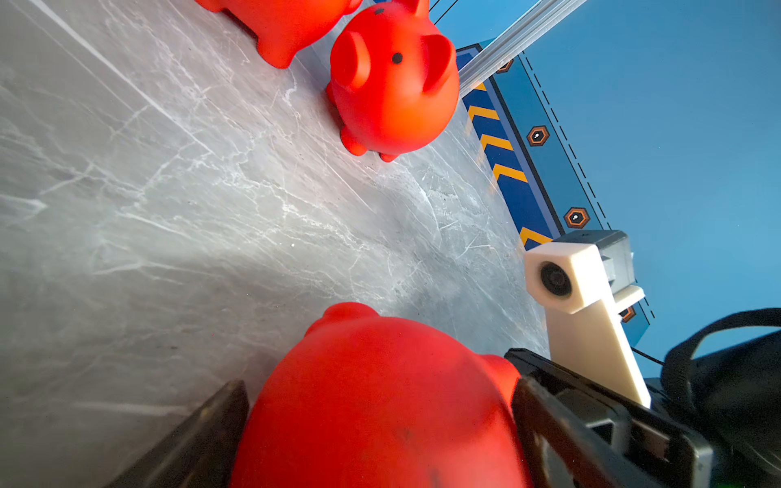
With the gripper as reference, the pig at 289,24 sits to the left.
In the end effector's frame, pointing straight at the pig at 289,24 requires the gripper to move up.
